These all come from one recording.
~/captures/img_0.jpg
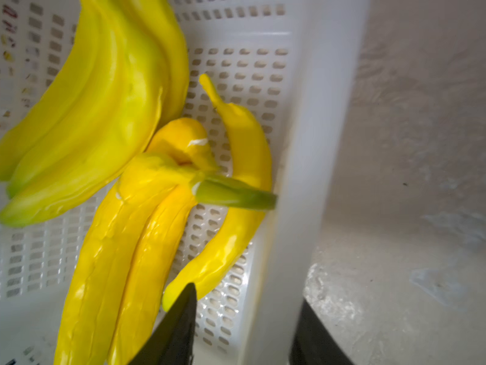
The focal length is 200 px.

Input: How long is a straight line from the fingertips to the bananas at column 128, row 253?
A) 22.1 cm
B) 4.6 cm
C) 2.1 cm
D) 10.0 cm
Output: D
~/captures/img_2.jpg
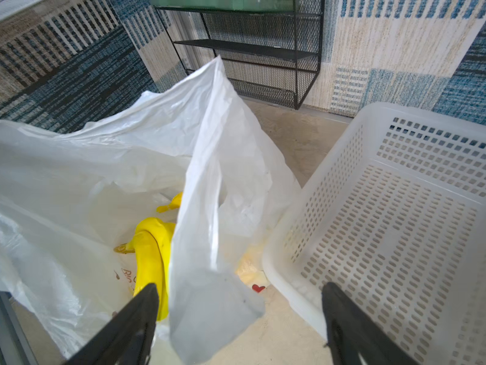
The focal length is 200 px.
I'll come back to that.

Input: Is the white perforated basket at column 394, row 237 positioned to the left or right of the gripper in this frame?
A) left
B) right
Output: B
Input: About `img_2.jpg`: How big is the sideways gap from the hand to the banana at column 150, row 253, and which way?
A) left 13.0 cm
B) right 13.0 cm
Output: A
